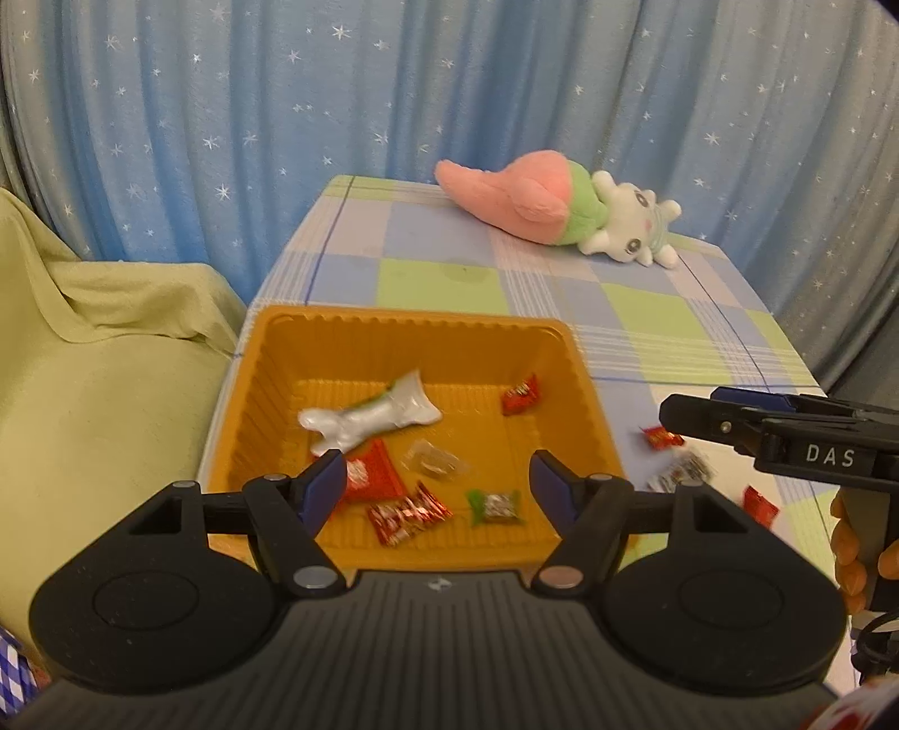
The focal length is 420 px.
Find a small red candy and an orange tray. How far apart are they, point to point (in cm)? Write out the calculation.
Small red candy: pixel (522, 396), depth ≈ 36.5 cm
Orange tray: pixel (307, 356), depth ≈ 35.7 cm
Difference across the image ≈ 19.3 cm
Depth difference = 36.5 - 35.7 = 0.8 cm
Distance = √(difference across the image² + depth difference²) = √(19.3² + 0.8²) = 19.3 cm
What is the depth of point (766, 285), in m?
0.87
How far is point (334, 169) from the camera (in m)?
0.74
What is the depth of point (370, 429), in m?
0.32
